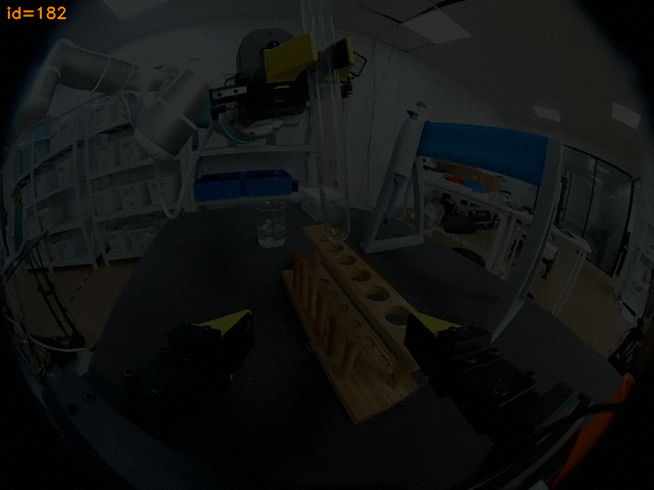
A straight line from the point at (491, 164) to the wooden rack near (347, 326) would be twenty-seven centimetres long.
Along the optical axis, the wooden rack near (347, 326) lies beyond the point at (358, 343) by nine centimetres.
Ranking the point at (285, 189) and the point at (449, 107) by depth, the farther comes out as the point at (449, 107).
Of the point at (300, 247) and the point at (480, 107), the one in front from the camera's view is the point at (300, 247).
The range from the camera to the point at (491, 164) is twenty-one centimetres.
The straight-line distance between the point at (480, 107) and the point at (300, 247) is four hundred ninety-one centimetres.
